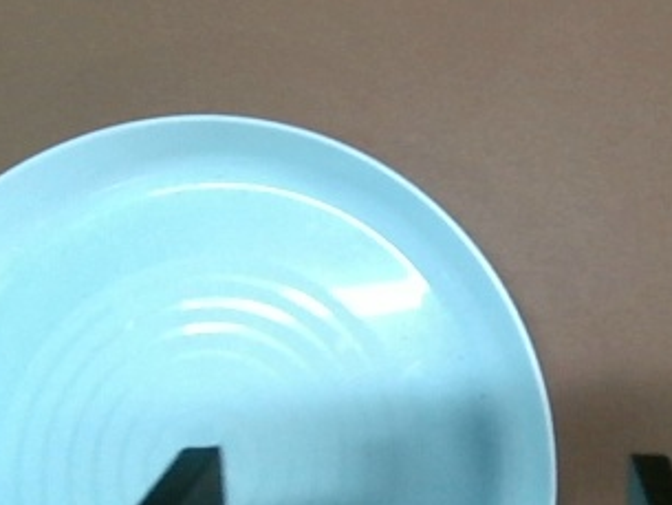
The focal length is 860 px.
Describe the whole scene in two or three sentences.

A light blue plate with raised rings near its middle lies on a plain brown surface, partly cut off by the left and bottom edges of the photo. Bright reflections shine on the plate, and a shadow falls across its lower part. Two dark gripper fingertips show at the bottom of the view.

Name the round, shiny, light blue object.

A plate

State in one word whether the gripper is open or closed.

Open

So is the plate at pixel (175, 395) further from the camera than 18 cm, would you say? (Y/N)

Y

The spot at pixel (569, 49) is how far from the camera? Round it.

24 cm

